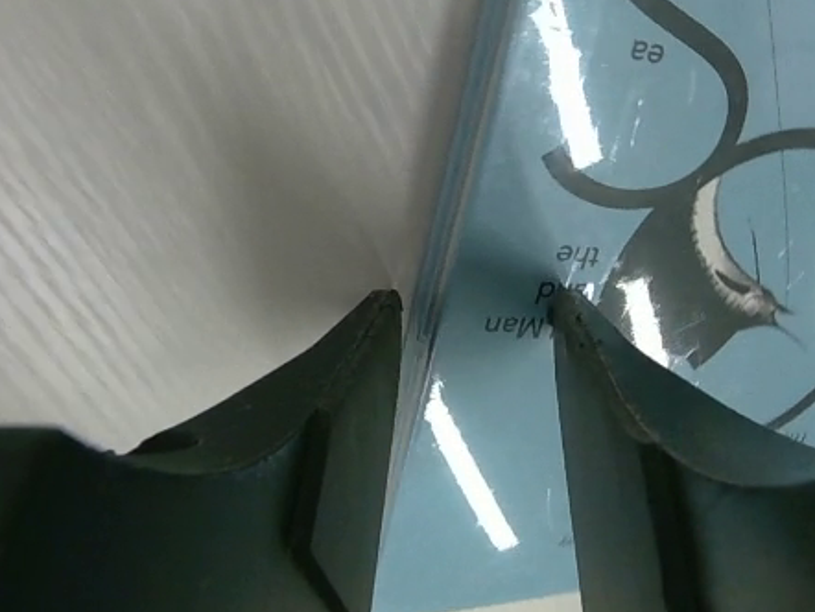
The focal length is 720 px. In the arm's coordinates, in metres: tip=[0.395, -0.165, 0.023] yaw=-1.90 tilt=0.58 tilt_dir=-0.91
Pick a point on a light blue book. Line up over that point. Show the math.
Light blue book: pixel (758, 87)
Spot straight below the gripper: (475, 309)
Gap right in the picture ≈ 0.060 m
Gap up in the picture ≈ 0.043 m
Picture right, in the arm's axes = (cos(yaw), sin(yaw)) = (cos(-1.90), sin(-1.90)) = (-0.323, -0.946)
Picture up, in the arm's axes = (-sin(yaw), cos(yaw)) = (0.946, -0.323)
Move = gap right × picture right + gap up × picture up = 0.060 × (-0.323, -0.946) + 0.043 × (0.946, -0.323) = (0.021, -0.071) m
New position = tip + move = (0.395, -0.165) + (0.021, -0.071) = (0.416, -0.236) m
Distance to move = √(0.021² + (-0.071)²) = 0.074 m
Lined up to begin with (within 0.02 m)? 0.074 ≥ 0.02, so no
